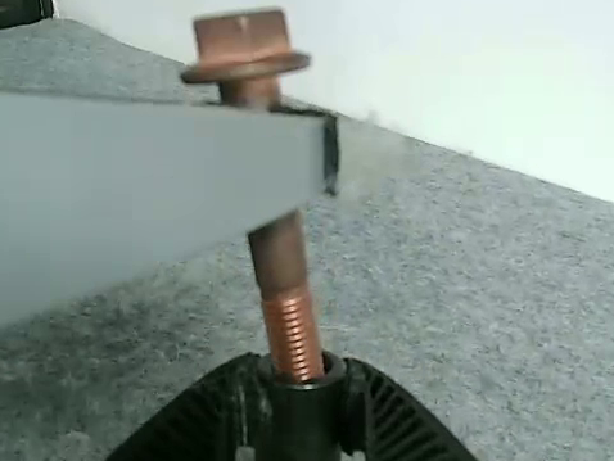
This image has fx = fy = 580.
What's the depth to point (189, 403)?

10.5 centimetres

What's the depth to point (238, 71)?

9.0 centimetres

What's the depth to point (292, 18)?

50.7 centimetres

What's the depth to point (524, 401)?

25.1 centimetres

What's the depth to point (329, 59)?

50.2 centimetres

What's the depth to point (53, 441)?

22.4 centimetres

